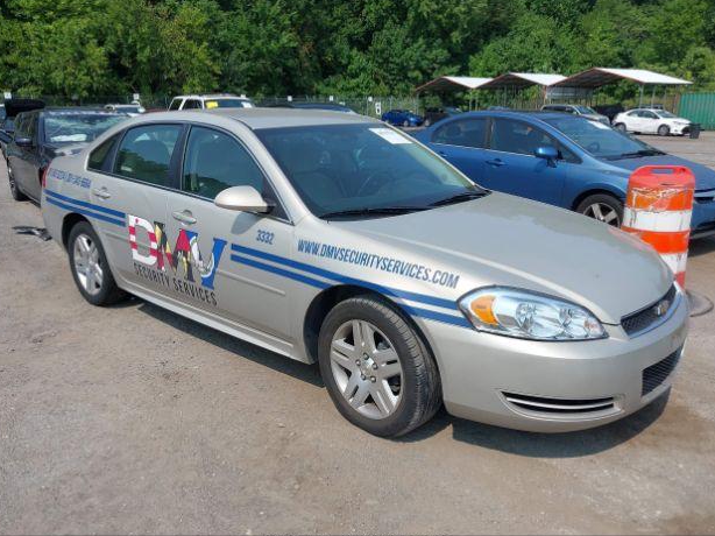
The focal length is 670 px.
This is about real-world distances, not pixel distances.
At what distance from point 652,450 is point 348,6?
64.9 m

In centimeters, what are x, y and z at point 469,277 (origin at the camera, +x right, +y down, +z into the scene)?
(53, 5, 314)

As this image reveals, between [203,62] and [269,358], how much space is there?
39.6m

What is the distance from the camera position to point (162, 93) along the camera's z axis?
130 ft

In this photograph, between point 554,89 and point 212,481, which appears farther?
point 554,89

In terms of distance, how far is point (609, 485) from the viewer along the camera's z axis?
10.2ft

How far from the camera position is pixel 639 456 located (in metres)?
3.35

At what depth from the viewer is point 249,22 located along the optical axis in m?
50.6

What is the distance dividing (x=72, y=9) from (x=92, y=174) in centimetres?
3912

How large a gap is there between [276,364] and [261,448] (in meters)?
1.05

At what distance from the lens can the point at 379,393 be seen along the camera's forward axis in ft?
11.4

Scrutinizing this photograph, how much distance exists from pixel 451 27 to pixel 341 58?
11.2 meters

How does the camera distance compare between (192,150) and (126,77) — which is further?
(126,77)

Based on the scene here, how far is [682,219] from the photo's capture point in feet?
15.9

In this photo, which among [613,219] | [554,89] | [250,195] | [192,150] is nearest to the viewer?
[250,195]

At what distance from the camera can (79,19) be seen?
1452 inches

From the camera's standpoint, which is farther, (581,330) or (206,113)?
(206,113)

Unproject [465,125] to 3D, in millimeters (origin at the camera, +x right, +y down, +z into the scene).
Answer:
(1383, -1831, 8638)

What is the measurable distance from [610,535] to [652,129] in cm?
3430

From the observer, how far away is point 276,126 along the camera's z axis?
4.29 meters

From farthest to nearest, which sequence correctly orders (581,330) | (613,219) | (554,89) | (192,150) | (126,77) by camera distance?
(554,89) → (126,77) → (613,219) → (192,150) → (581,330)

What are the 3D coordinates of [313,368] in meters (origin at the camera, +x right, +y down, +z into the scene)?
(-0.29, 0.66, 4.42)

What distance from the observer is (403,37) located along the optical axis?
2371 inches
